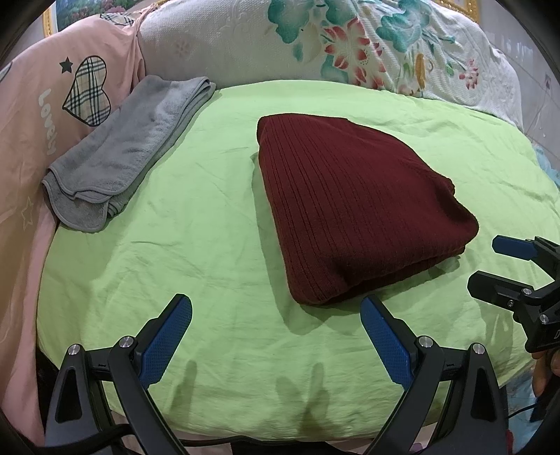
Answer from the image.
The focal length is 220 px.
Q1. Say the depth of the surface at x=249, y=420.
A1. Close to 13.6 cm.

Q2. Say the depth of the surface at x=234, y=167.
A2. Close to 32.6 cm.

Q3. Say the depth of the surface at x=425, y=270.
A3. Close to 19.7 cm.

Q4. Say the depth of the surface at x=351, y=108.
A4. Close to 41.4 cm.

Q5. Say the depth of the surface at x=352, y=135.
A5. Close to 26.8 cm.

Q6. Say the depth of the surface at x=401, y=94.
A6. Close to 46.8 cm.

